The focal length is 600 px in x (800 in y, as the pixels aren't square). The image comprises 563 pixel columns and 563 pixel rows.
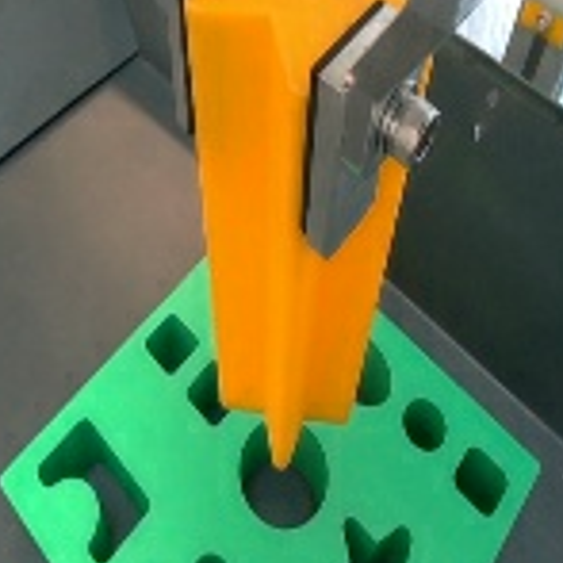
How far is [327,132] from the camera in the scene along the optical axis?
0.12 m

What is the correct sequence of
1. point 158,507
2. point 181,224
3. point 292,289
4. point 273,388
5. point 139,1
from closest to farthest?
point 292,289 → point 273,388 → point 158,507 → point 181,224 → point 139,1

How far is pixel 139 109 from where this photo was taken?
1.817 feet

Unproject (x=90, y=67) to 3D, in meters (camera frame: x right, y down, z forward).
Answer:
(-0.182, -0.153, 0.556)

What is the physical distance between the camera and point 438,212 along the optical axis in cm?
42.2

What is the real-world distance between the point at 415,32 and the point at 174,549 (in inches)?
10.75

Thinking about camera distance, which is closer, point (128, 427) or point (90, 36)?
point (128, 427)

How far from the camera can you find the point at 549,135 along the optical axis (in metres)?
0.34

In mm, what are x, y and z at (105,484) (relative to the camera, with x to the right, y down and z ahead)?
(-117, 101, 388)

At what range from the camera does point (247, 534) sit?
33.7cm

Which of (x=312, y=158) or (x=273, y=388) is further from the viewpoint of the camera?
(x=273, y=388)

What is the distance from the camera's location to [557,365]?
412mm

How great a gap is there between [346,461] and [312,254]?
0.22 meters

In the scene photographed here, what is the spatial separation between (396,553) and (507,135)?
0.20 meters

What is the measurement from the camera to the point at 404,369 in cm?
39.5

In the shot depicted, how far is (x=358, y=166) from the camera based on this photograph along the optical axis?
123 mm

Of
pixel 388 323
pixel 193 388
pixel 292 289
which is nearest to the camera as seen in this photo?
pixel 292 289

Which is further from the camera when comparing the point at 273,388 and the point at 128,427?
the point at 128,427

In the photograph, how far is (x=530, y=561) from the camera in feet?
1.30

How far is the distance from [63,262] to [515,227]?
33.3 cm

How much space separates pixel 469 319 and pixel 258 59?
35.0cm

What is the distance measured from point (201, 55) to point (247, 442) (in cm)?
25.7

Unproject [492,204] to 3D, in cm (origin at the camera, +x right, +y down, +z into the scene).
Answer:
(13.3, -3.7, 38.9)
